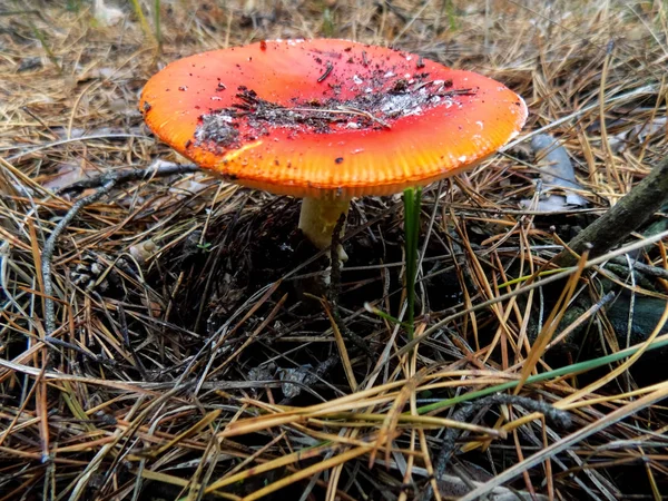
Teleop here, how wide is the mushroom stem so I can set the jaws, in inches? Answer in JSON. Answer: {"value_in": 0.6}
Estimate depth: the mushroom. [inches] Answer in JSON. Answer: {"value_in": 6.9}
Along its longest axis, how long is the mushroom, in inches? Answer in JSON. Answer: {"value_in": 4.4}
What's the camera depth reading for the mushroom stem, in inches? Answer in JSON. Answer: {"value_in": 7.7}
